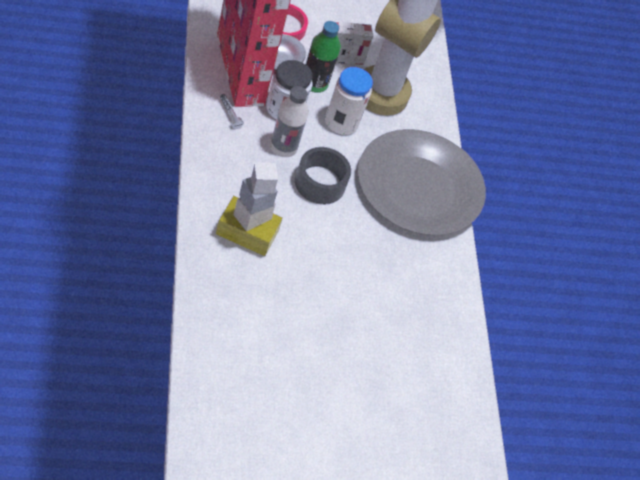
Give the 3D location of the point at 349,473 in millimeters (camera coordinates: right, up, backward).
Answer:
(45, -356, -1622)

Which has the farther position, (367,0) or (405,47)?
(367,0)

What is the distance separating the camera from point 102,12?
3292mm

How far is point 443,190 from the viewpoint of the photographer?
6.483ft

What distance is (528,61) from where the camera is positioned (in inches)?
140.54

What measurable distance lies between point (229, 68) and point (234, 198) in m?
0.317

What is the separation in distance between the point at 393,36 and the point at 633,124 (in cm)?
182.8

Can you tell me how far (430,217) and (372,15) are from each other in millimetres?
517

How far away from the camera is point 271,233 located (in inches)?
70.49

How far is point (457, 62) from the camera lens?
137.61 inches

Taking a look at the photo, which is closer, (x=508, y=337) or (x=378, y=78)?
(x=378, y=78)

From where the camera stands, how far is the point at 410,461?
1.655m

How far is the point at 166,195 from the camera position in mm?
2951

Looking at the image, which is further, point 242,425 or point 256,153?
point 256,153

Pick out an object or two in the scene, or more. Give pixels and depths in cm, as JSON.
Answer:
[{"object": "block", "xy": [251, 237], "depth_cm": 178.7}, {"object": "bolt", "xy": [230, 110], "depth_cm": 196.2}]

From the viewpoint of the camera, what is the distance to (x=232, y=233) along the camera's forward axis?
1.798 metres

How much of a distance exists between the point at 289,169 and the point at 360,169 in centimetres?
12.9

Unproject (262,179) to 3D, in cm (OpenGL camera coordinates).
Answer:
(-9.1, 9.6, -168.7)
